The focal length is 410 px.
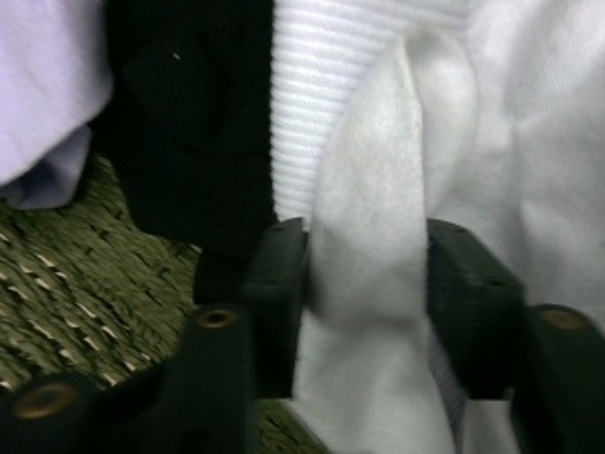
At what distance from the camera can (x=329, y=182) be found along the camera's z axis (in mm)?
93

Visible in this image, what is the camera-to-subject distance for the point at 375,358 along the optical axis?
0.103 m

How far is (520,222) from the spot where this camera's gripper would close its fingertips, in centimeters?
4.7

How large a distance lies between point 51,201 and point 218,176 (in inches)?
2.76

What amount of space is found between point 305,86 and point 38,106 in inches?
3.42

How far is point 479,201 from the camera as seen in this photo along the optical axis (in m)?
0.113

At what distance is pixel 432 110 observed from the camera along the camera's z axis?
0.306 ft

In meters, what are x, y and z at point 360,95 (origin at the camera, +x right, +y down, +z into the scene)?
(0.013, -0.029, 0.090)

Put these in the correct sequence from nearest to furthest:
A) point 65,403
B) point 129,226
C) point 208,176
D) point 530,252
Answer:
point 65,403
point 530,252
point 208,176
point 129,226

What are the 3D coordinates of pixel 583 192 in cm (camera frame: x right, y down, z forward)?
(7.2, -0.9, 10.0)

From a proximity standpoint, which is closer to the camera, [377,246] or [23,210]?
[377,246]

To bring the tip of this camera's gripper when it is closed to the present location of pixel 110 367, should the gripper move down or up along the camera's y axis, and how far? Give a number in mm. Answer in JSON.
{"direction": "down", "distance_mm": 50}

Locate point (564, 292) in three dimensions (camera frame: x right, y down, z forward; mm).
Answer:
(70, 17, 105)

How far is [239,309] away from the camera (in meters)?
0.073

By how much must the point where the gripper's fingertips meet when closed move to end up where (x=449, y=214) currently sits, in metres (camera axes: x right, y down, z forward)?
(0.027, -0.012, 0.005)

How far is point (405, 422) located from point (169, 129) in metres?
0.113

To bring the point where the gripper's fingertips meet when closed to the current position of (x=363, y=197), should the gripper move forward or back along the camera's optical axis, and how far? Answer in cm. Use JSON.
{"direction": "back", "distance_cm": 2.2}

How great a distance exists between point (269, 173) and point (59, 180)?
0.260ft

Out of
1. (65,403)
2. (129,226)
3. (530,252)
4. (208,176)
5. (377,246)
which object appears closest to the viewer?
(65,403)

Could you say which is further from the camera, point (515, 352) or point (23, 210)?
point (23, 210)

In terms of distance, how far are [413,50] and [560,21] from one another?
0.035 m

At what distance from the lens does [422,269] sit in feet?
0.300

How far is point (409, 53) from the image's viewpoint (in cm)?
9.0

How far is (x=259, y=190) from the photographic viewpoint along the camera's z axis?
0.141 meters

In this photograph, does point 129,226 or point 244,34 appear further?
point 129,226

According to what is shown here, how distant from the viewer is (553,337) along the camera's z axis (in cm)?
6.2
